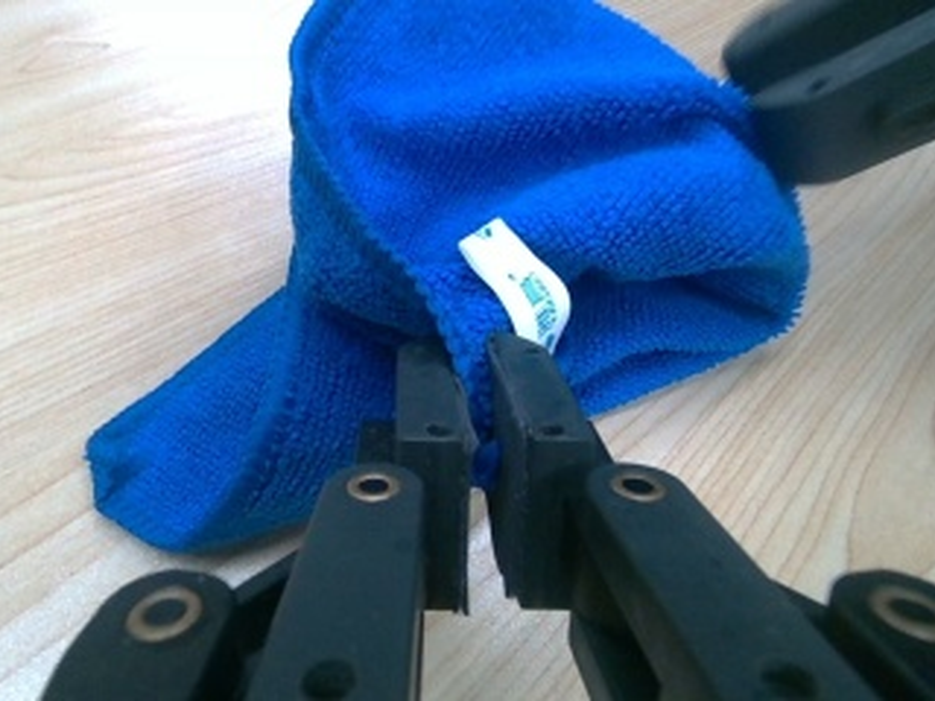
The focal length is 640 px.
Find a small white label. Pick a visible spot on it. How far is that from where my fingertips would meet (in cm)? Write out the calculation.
Where the fingertips would meet: pixel (458, 392), depth ≈ 11.4 cm
Small white label: pixel (530, 290), depth ≈ 10.6 cm
Forward = object depth - fingertip depth = 10.6 - 11.4 = -0.8 cm
Right of the fingertips ≈ 1.1 cm
Down from the fingertips ≈ -1.7 cm
Total distance = √(forward² + right² + down²) = √((-0.8)² + 1.1² + (-1.7)²) = 2.2 cm
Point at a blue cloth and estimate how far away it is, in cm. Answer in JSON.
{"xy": [518, 109], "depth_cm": 11.8}
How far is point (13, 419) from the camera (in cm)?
14.7
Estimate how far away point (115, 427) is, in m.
0.14
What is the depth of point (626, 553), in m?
0.06
